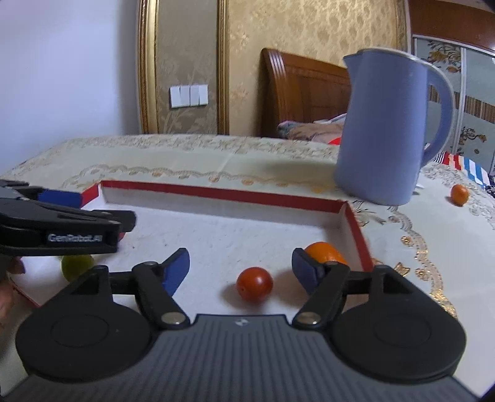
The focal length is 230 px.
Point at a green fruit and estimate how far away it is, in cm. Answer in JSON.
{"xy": [74, 265], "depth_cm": 15.2}
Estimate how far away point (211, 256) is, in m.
0.208
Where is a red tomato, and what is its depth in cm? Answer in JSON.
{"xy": [255, 282], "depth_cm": 15.2}
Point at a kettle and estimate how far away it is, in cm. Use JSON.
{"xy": [382, 154], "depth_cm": 28.1}
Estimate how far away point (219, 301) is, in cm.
16.3
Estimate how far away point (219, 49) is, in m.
0.891
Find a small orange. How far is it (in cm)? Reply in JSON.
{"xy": [322, 251], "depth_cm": 14.8}
